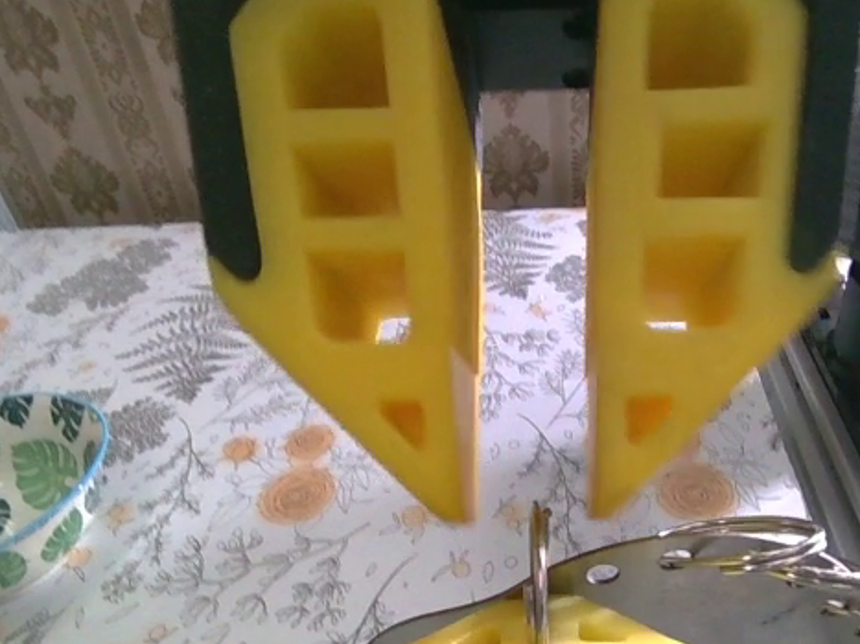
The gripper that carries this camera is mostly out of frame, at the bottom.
The side of the gripper that the leaf-patterned bowl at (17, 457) is on is the left.
The forward offset of the leaf-patterned bowl from the gripper's fingertips along the approach axis is 238 mm.
